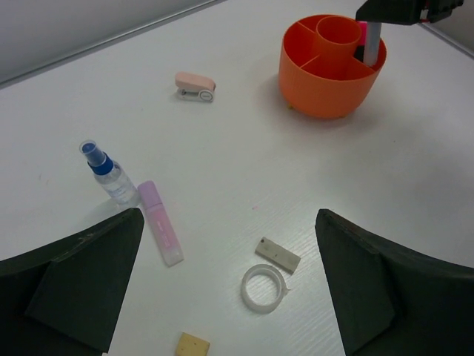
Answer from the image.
From where this photo was taken, how far away is the beige eraser at [191, 345]? Roughly is fine.
Roughly 31 centimeters.

From where this photo was taken, how far away is the blue-capped bottle? Roughly is fine.
Roughly 32 centimeters.

Estimate the blue-capped bottle's real width, not how big it looks in the image. Roughly is fine.
Roughly 3 centimeters.

